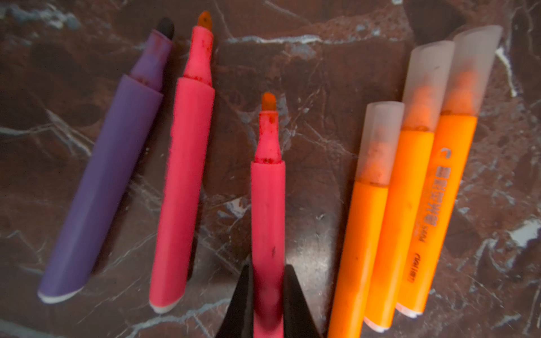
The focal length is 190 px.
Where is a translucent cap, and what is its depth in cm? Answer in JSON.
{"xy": [384, 113], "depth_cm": 8.4}
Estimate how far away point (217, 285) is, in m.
0.10
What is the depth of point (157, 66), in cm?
7.6
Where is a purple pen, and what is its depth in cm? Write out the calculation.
Location: (132, 111)
Edge pixels: (54, 303), (170, 19)
Apparent size = sqrt((170 - 54)^2 + (303 - 19)^2) = 307 px
Actual size: about 12.3 cm
Distance from the camera = focal length * actual size / apparent size = 190 * 12.3 / 307 = 7.6 cm
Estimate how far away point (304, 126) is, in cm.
9.3
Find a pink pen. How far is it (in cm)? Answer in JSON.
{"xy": [194, 96], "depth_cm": 7.6}
